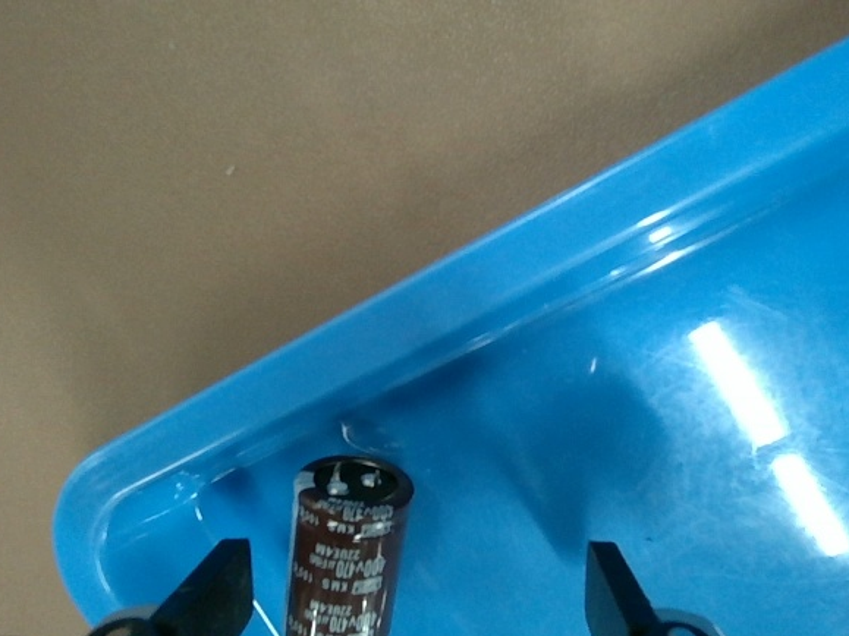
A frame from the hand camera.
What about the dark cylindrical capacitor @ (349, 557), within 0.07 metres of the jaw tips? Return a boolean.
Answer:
true
